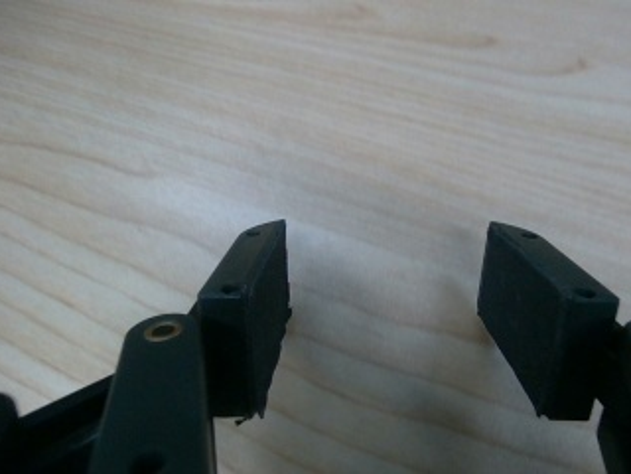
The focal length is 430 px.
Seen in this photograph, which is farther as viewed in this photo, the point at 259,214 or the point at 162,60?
the point at 162,60

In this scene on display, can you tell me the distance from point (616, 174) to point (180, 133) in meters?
0.14

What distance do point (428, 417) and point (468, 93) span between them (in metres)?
0.10

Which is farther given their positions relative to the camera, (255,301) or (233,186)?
(233,186)

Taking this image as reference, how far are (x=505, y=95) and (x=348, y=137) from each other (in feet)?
0.19

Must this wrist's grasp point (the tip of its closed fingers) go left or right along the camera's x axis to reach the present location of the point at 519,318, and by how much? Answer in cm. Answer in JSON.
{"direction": "right", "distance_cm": 2.2}

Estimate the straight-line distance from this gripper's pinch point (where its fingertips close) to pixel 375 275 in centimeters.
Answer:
0.6

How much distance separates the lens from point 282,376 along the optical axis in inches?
4.15

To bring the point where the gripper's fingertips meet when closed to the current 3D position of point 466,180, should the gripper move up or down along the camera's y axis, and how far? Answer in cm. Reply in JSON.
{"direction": "up", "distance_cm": 2.4}

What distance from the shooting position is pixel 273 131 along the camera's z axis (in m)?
0.14

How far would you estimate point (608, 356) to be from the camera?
2.53 inches

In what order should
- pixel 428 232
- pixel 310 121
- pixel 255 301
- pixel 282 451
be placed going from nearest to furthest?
pixel 255 301, pixel 282 451, pixel 428 232, pixel 310 121

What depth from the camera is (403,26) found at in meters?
0.16

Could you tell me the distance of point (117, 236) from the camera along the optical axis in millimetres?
126

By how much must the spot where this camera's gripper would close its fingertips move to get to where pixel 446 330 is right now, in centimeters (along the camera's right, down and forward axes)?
(1.8, 1.8, -0.4)

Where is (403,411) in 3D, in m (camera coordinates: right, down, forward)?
(0.021, 0.041, 0.100)

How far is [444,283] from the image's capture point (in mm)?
113

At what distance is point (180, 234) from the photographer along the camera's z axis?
0.12 m

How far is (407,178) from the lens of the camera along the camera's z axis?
0.423ft

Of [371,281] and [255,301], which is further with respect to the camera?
[371,281]

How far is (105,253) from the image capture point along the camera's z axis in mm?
124

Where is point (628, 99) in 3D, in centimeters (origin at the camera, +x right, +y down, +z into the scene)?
(10.6, -4.7, 13.8)

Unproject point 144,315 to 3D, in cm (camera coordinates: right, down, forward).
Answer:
(-4.4, 2.0, 11.5)

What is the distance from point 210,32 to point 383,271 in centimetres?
11.4

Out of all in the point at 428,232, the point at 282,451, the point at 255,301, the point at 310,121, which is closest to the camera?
the point at 255,301

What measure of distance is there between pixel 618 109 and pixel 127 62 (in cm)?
17.2

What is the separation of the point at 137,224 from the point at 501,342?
0.10m
